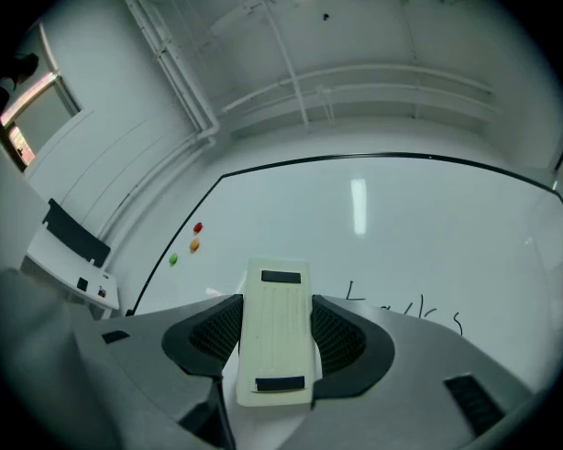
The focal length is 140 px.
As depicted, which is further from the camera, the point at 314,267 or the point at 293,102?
the point at 293,102

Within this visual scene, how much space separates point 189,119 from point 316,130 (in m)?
1.65

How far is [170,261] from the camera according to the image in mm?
289

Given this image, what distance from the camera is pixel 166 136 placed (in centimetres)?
122.8

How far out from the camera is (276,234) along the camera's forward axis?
0.729ft

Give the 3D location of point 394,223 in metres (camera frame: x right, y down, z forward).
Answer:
(0.150, -0.003, 0.155)

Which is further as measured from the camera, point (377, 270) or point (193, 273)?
point (193, 273)

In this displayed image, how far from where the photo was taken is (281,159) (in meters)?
1.14

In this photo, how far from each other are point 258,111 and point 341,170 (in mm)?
2014

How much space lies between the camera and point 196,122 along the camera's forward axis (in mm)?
1390

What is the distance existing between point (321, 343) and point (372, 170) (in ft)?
0.91

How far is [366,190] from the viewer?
0.20 metres

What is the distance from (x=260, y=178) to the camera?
1.187 feet

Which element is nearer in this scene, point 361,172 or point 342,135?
point 361,172

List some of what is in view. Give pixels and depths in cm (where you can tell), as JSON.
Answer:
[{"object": "cream-white eraser", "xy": [275, 332], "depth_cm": 8.1}, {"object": "writing", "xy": [409, 307]}]

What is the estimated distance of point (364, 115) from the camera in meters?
1.31

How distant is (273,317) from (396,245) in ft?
0.52

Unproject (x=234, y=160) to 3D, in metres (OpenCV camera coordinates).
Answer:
(-0.556, -0.759, 1.512)
